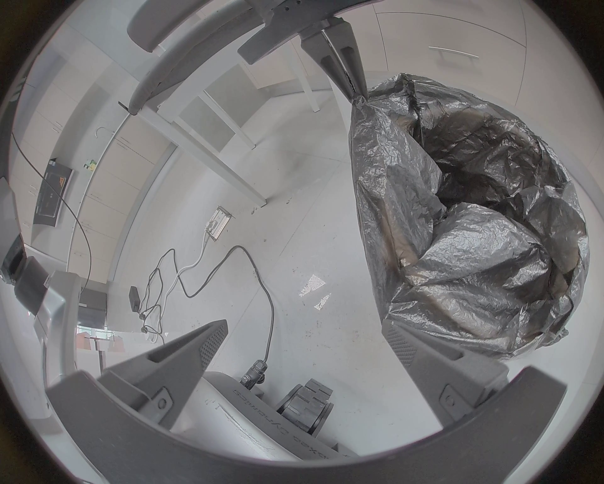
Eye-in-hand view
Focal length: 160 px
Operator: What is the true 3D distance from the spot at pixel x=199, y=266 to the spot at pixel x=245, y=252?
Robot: 0.249 m
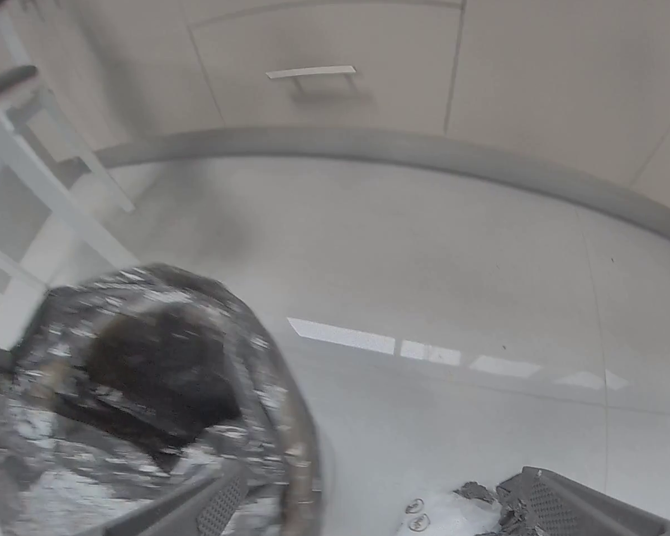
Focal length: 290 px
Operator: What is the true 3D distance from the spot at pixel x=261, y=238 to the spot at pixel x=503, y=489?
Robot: 0.552 m
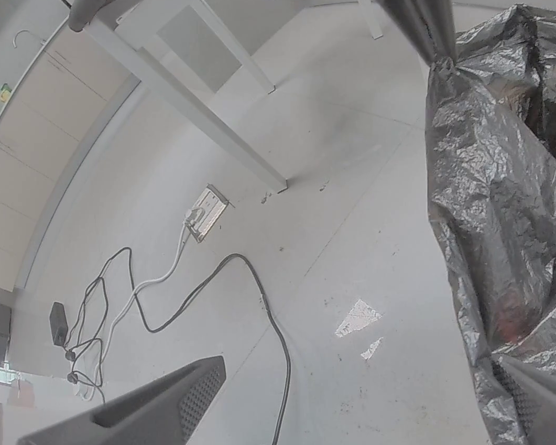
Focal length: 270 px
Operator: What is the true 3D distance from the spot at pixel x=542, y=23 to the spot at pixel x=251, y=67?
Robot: 0.702 m
